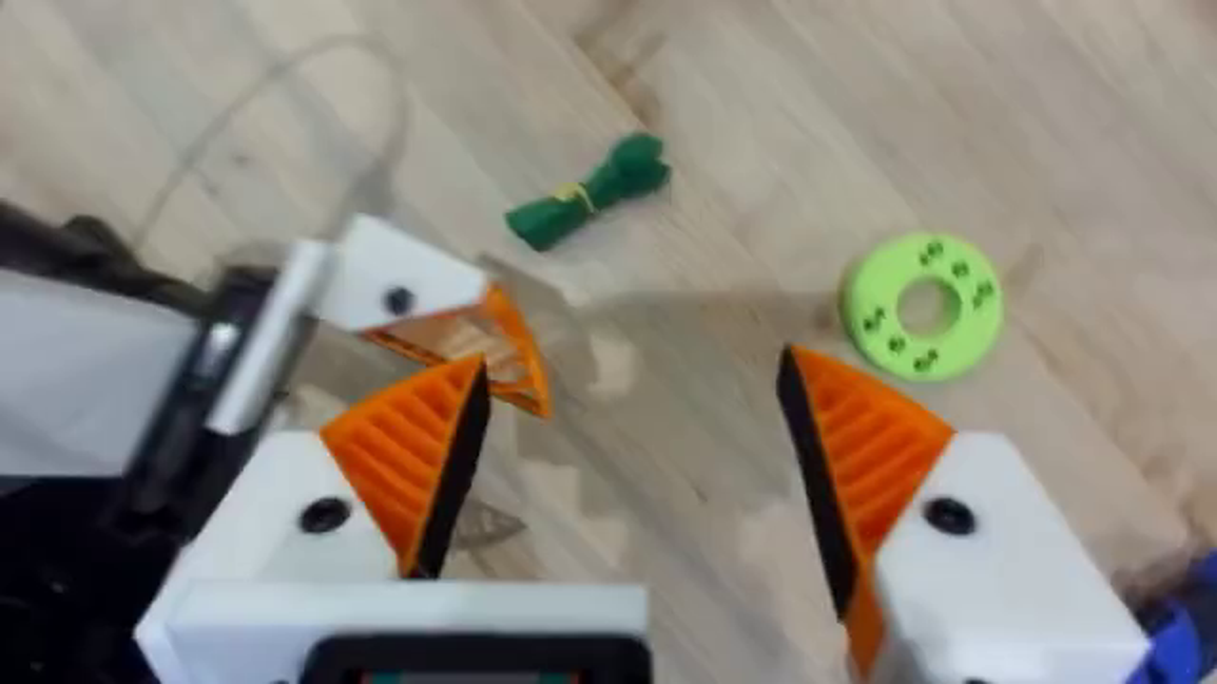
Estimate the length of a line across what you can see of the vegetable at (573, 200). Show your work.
Physical size ≈ 9.7 cm
Endpoints: (514, 232), (662, 152)
Size in the image = √((662 − 514)² + (232 − 152)²) = 168 px
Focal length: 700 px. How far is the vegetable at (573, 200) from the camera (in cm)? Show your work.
Distance = focal length × physical size ÷ size in the image = 700 × 9.7 ÷ 168 = 40.4 cm
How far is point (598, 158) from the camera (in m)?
0.425
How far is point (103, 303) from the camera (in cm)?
20.7
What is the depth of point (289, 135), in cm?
42.5
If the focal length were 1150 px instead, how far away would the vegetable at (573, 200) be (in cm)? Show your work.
Distance = focal length × physical size ÷ size in the image = 1150 × 9.7 ÷ 168 = 66.4 cm
